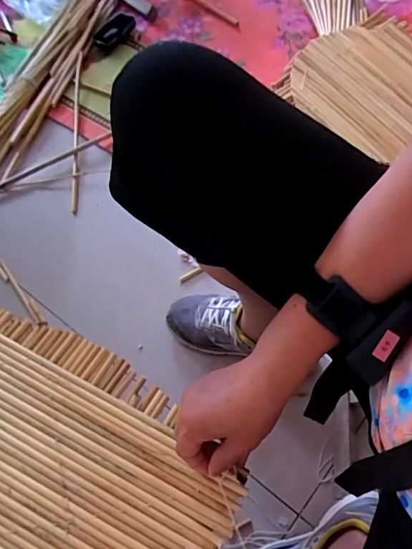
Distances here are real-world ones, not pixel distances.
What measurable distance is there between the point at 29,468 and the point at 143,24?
3.303ft

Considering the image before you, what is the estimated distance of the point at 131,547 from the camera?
0.377m

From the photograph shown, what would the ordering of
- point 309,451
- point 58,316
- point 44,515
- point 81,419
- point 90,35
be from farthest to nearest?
point 90,35 > point 58,316 > point 309,451 > point 81,419 > point 44,515

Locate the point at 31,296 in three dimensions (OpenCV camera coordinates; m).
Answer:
(-0.291, 0.044, 0.800)

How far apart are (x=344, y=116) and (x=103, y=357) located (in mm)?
603

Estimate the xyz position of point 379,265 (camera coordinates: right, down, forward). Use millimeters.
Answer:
(132, -6, 318)

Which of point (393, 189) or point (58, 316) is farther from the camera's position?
point (58, 316)

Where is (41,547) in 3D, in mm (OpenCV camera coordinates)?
(-144, 244, 386)

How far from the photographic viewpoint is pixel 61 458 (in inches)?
16.67

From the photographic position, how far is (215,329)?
26.47 inches

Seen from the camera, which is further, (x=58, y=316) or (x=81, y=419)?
(x=58, y=316)

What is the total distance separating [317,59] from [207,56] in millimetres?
580

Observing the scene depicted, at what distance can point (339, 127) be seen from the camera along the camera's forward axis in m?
0.782

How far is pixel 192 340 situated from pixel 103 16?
2.596 ft

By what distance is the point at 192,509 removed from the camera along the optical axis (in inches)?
15.15

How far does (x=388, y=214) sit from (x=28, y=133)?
2.748 ft

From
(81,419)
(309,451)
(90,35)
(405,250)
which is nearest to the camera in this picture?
(405,250)

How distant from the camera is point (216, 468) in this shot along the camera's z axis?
0.372m

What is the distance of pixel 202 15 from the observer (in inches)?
43.71

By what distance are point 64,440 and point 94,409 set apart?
1.53 inches

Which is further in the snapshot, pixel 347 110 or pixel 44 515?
pixel 347 110

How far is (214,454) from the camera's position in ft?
1.207

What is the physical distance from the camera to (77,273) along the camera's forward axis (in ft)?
2.685
